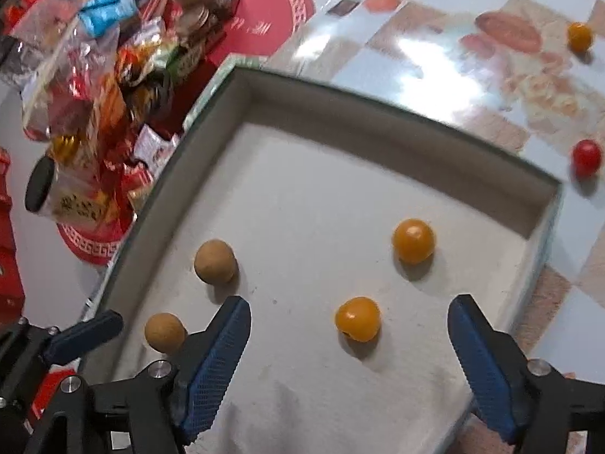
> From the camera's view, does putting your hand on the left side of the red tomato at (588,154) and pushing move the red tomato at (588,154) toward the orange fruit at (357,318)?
no
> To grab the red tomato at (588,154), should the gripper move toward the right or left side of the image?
right
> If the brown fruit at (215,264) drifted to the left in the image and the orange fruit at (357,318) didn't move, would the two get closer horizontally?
no
